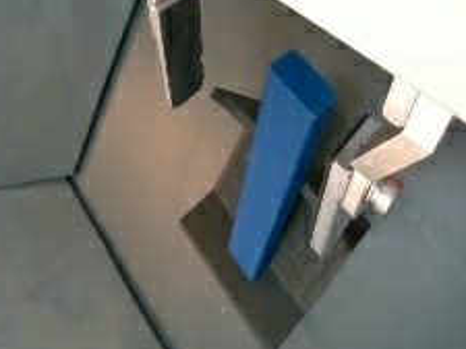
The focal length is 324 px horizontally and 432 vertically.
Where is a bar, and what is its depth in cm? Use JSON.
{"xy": [280, 166], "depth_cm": 18.4}
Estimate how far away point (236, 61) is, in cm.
29.1
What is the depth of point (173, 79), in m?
0.16
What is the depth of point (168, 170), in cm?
34.3
